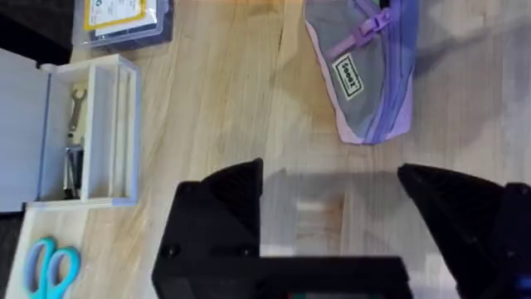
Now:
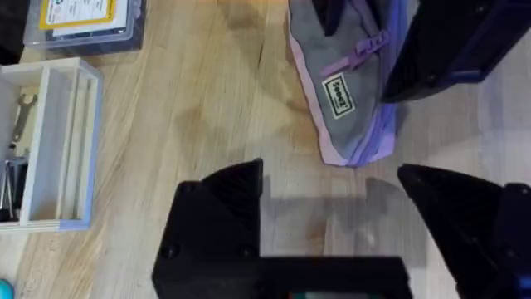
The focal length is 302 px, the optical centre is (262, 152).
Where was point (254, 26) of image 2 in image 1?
[274, 10]
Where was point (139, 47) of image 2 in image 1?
[170, 40]
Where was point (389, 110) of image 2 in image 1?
[396, 89]
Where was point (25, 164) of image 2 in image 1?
[82, 150]
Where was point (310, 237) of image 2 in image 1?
[330, 212]
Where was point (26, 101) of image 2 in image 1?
[78, 96]
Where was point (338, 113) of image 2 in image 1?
[349, 94]
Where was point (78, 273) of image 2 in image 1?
[130, 242]
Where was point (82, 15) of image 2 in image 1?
[119, 14]
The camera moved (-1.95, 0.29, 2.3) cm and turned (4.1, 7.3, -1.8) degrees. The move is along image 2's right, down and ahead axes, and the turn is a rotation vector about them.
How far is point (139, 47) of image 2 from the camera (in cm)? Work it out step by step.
Same point in image 1: (170, 40)
Lens distortion: small
With the camera's turn undone = (170, 40) rotated by (-4.1, -7.3, 1.8) degrees = (132, 56)
Shift in y = 56 - 47 = 9 px, too small to triangulate
Depth ≈ 37.2 cm
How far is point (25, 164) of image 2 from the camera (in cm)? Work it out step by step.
Same point in image 1: (82, 150)
Lens distortion: small
With the camera's turn undone = (82, 150) rotated by (-4.1, -7.3, 1.8) degrees = (25, 166)
Shift in y = 166 - 164 = 2 px, too small to triangulate
Depth ≈ 34.0 cm
